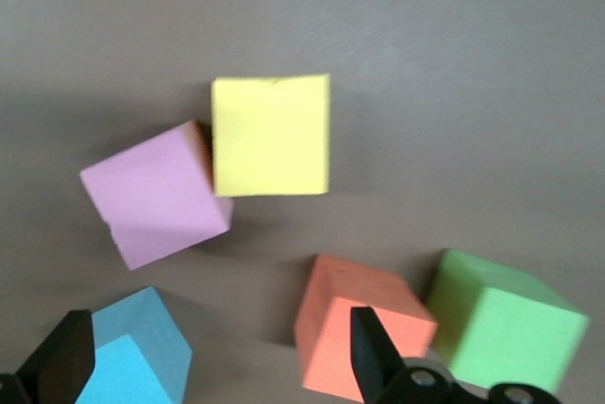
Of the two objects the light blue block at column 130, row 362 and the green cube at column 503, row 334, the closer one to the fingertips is the light blue block.
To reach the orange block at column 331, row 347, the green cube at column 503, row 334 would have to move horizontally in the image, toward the left.
